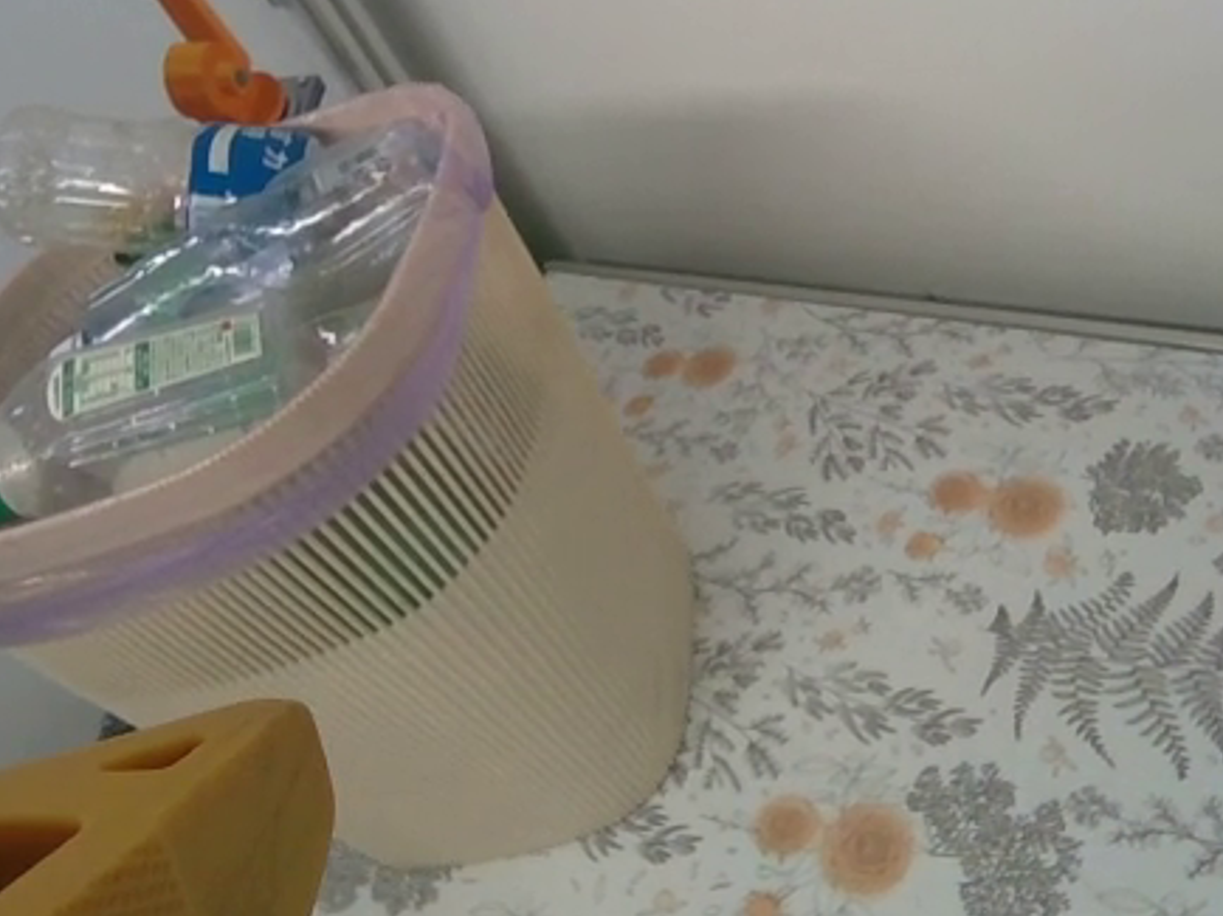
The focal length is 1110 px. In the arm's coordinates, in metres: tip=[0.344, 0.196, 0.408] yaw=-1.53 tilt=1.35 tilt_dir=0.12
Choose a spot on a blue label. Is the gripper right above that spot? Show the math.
Blue label: pixel (235, 162)
Where the gripper would land: below the picture
Offset right in the picture ≈ -0.267 m
Offset up in the picture ≈ 0.356 m
Picture right, in the arm's axes = (cos(yaw), sin(yaw)) = (cos(-1.53), sin(-1.53)) = (0.041, -0.999)
Picture up, in the arm's axes = (-sin(yaw), cos(yaw)) = (0.999, 0.041)
Move = offset right × picture right + offset up × picture up = -0.267 × (0.041, -0.999) + 0.356 × (0.999, 0.041) = (0.345, 0.281) m
Target = tip + move = (0.344, 0.196) + (0.345, 0.281) = (0.689, 0.477) m
Distance to move = √(0.345² + 0.281²) = 0.445 m
Lined up (within 0.02 m)? 0.445 ≥ 0.02, so no
